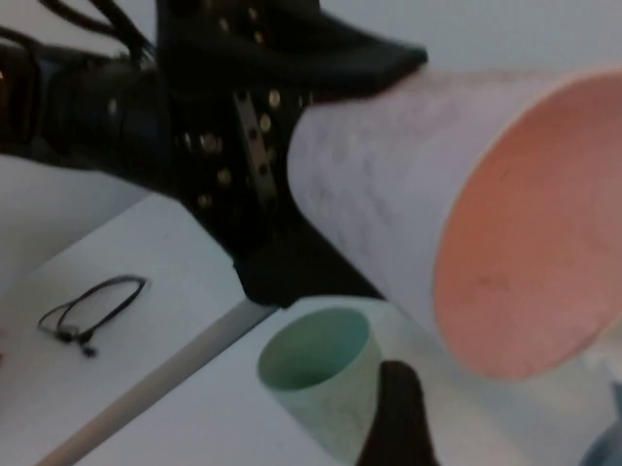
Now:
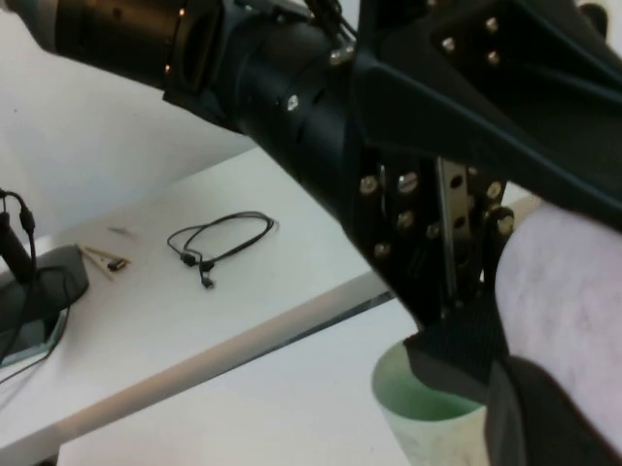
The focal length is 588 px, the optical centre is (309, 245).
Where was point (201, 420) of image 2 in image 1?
out of view
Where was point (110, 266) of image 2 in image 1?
out of view
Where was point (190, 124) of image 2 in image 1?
[39, 208]
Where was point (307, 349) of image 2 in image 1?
[201, 380]
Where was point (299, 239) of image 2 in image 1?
[174, 287]
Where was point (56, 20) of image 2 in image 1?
moved
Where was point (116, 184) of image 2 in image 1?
out of view
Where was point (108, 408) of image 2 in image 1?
out of view
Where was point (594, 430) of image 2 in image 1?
on the gripper
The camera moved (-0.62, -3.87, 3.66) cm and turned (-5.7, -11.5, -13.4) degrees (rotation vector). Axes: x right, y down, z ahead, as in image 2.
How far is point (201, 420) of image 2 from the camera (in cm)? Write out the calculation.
Same point in image 1: out of view, so can't triangulate
Depth: about 50.8 cm
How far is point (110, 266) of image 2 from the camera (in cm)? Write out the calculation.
Same point in image 1: out of view, so can't triangulate
Depth: about 86.9 cm
